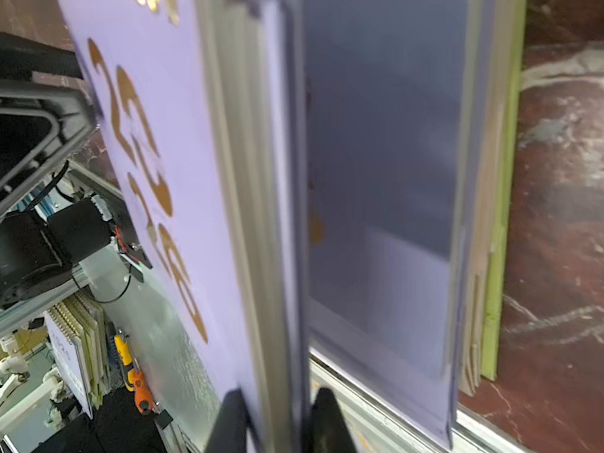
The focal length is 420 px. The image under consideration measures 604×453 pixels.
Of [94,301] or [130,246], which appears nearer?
[130,246]

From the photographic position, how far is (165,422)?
0.857 m

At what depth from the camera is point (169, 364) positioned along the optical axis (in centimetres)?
66.9

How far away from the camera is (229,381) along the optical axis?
0.343ft

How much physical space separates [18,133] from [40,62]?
36 millimetres

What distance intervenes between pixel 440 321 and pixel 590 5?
0.310ft

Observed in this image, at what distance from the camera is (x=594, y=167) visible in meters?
0.138

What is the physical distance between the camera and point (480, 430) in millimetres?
240

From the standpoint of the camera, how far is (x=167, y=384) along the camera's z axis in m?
0.743

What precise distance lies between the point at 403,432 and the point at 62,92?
27.4cm

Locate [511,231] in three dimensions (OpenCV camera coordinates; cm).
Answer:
(8.0, 0.1, 16.9)

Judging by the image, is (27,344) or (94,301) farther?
(27,344)

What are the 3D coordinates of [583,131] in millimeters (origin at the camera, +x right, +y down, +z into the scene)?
(88, -28, 134)

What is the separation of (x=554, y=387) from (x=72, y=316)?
832 millimetres

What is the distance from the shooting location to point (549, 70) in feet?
0.430

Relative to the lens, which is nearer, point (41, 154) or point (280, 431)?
point (280, 431)

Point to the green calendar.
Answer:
[506,126]

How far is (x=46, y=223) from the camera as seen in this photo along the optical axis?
0.473m

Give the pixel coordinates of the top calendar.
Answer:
(156, 115)
